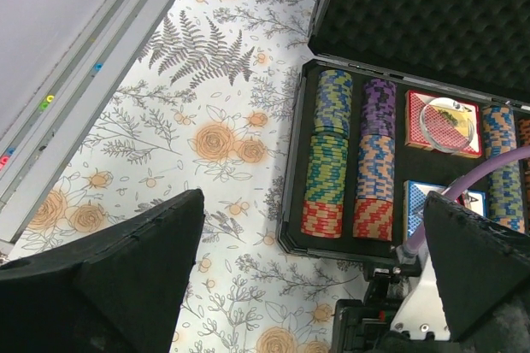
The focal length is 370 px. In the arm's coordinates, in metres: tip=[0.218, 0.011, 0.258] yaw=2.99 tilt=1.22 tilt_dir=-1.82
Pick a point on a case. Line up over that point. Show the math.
Case: pixel (489, 24)
Spot straight below the gripper: (253, 248)
Offset right in the image: about 0.221 m
Offset up in the image: about 0.223 m
Image right, in the arm's axes = (cos(yaw), sin(yaw)) = (cos(2.99), sin(2.99)) = (-0.989, 0.151)
Image up, in the arm's axes = (-sin(yaw), cos(yaw)) = (-0.151, -0.989)
Move = offset right * image right + offset up * image up = 0.221 * (-0.989, 0.151) + 0.223 * (-0.151, -0.989) = (-0.252, -0.187) m
Target = tip + move = (0.218, 0.011) + (-0.252, -0.187) = (-0.034, -0.176) m
Length of the move = sqrt((-0.252)^2 + (-0.187)^2) = 0.314 m
Already lined up (within 0.02 m)? 0.314 >= 0.02, so no
